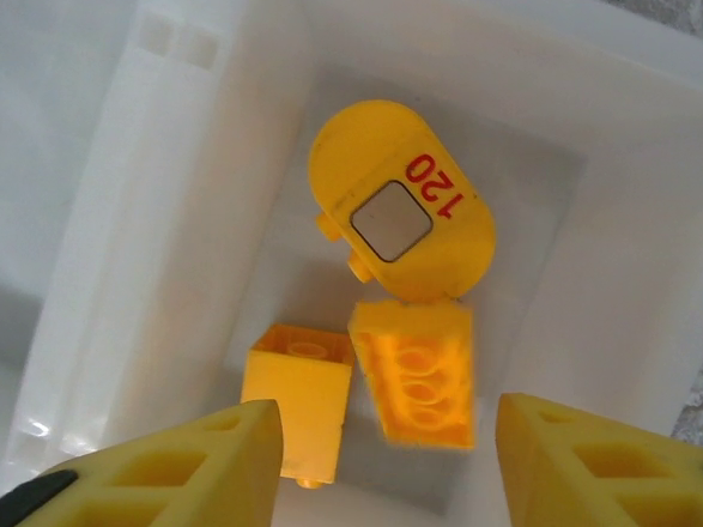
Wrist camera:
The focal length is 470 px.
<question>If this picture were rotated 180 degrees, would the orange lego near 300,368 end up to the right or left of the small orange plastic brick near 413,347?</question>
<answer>right</answer>
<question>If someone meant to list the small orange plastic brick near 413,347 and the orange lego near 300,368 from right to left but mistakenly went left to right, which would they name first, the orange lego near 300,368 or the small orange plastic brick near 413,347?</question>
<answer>the orange lego</answer>
